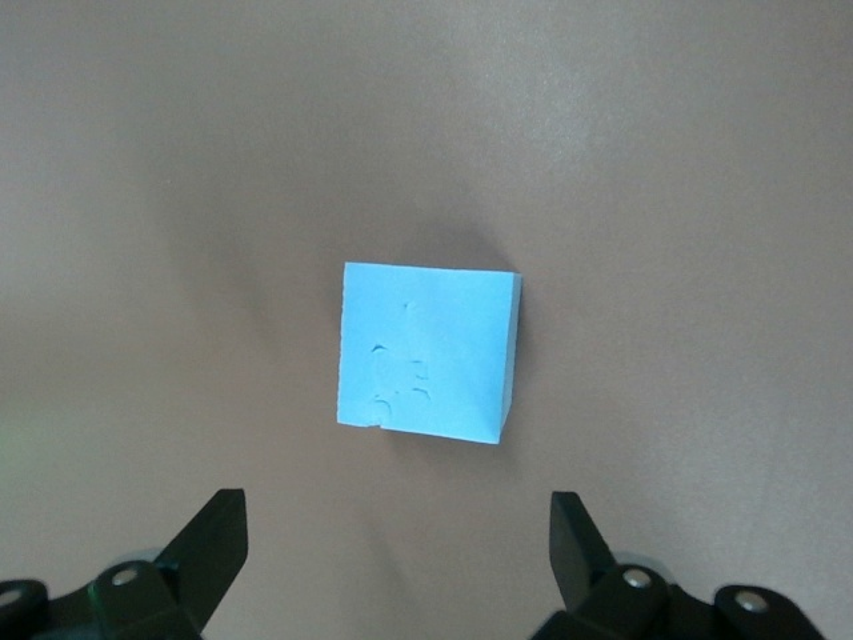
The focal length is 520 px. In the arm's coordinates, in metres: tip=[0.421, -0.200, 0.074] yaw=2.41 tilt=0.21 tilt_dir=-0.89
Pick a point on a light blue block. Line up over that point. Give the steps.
Light blue block: pixel (428, 334)
Spot straight below the gripper: (444, 447)
Gap right in the picture ≈ 0.007 m (as if seen from straight overhead; perspective puts the point's pixel left of the landing spot)
Gap up in the picture ≈ 0.058 m
Picture right, in the arm's axes = (cos(yaw), sin(yaw)) = (cos(2.41), sin(2.41)) = (-0.744, 0.668)
Picture up, in the arm's axes = (-sin(yaw), cos(yaw)) = (-0.668, -0.744)
Move = gap right * picture right + gap up * picture up = 0.007 * (-0.744, 0.668) + 0.058 * (-0.668, -0.744) = (-0.044, -0.038) m
Target = tip + move = (0.421, -0.200) + (-0.044, -0.038) = (0.377, -0.238) m
Length of the move = sqrt((-0.044)^2 + (-0.038)^2) = 0.058 m
Lined up before the move (within 0.02 m)? 0.058 >= 0.02, so no
